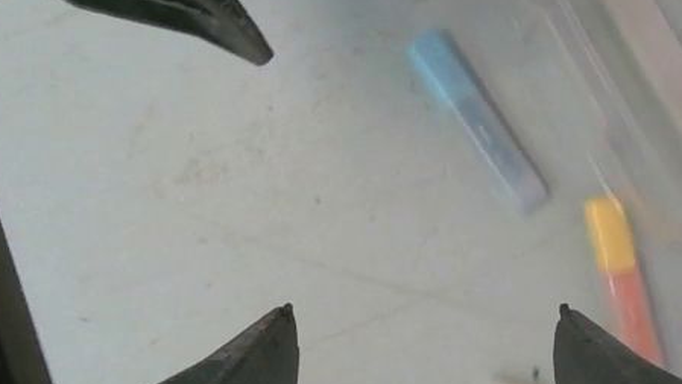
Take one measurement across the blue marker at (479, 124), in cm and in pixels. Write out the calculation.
Physical span ≈ 12.0 cm
Opposite edges: (421, 34), (533, 208)
Span in pixels = √((533 - 421)² + (208 - 34)²) = 207 px
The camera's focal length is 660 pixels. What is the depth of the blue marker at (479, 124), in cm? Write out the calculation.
Distance = focal length × physical span / span in pixels = 660 × 12.0 / 207 = 38.3 cm
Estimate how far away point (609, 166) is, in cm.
39.8
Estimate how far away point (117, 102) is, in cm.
37.1
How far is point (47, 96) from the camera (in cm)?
36.7
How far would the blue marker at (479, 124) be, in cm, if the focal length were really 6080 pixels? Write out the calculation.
Distance = focal length × physical span / span in pixels = 6080 × 12.0 / 207 = 352.5 cm
